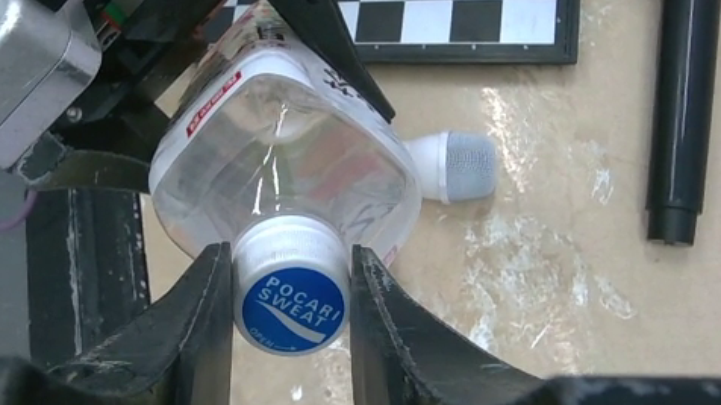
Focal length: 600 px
Suppose the image is cut down the middle and the two halves trade places. Would the black microphone then sit in the left-hand half? yes
A card covers exactly one half of the image, right or left. Which half must it be if the black microphone is showing? left
If you swept your eyes down from the top edge of the picture, which of the black microphone or the blue cap at pixel (290, 304) would you come to first? the black microphone
If a gradient fades the image to black at its bottom edge, which of the black microphone or the blue cap at pixel (290, 304) would be dimmed more? the blue cap
With only the camera's flash lighting them and equally reflective surfaces, which should I tell someone will look brighter, the blue cap at pixel (290, 304) or the black microphone? the blue cap
